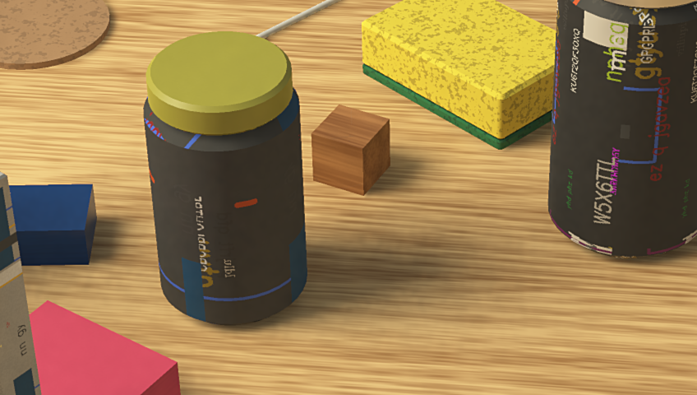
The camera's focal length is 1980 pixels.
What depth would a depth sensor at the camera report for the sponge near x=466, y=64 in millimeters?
1010

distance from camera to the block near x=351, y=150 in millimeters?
966

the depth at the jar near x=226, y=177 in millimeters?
845

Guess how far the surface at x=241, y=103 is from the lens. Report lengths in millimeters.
830

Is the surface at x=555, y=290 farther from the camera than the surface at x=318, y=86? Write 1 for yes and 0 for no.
0

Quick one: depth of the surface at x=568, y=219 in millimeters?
932

